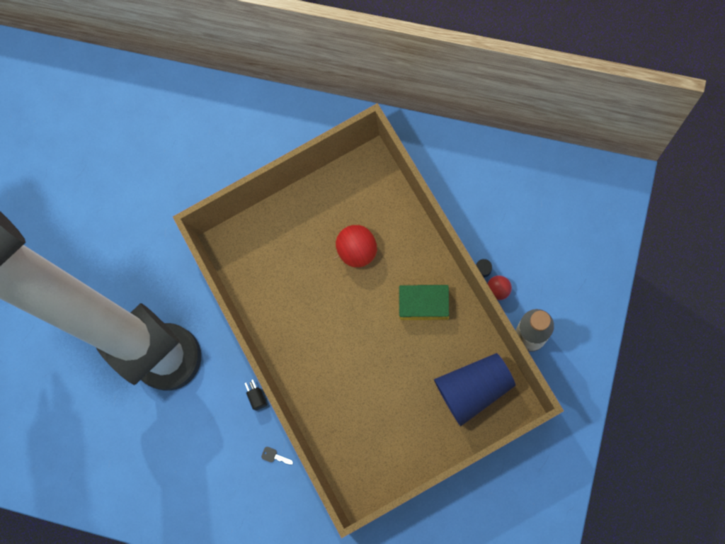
From the camera's point of view, how much farther is the point at 52,21 than the bottle at 535,329, in feet?
1.2
The point at 704,341 is how far from the camera, in feet?
7.8
Let me know the depth of the cap at 484,267. (Unit: feet)
5.3
What's the camera's distance to the point at 333,447, in feet?
5.2
The key at 272,455: less than 10 ft from camera? (Y/N)
Y
Is the distance from the camera to the point at 651,406 smaller than the distance from the camera to the point at 304,321? (Y/N)
N
Is distance camera to the sponge at 424,302 smaller than 3 ft? (Y/N)
N
Judging from the image, how far is the point at 304,321 from the key at 272,455, in feet?
0.8
